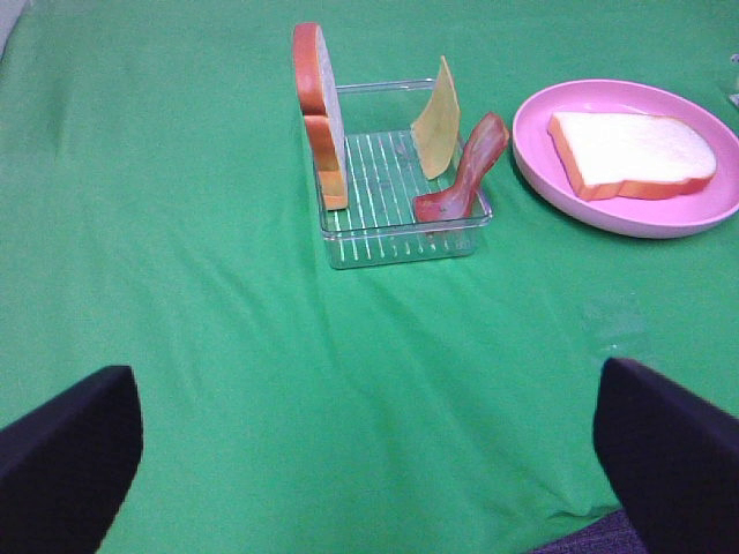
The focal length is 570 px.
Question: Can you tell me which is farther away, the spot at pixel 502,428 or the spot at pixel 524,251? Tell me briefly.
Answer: I think the spot at pixel 524,251.

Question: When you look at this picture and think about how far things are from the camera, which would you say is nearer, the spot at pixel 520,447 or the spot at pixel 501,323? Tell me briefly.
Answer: The spot at pixel 520,447, by the look of it.

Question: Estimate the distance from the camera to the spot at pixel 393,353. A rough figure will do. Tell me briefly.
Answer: Roughly 415 mm.

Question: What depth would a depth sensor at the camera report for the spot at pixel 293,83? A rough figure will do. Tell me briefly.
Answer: Close to 633 mm.

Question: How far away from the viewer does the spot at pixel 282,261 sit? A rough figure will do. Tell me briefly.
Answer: It's roughly 469 mm from the lens.

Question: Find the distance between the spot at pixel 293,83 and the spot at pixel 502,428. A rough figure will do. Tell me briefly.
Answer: Close to 431 mm.

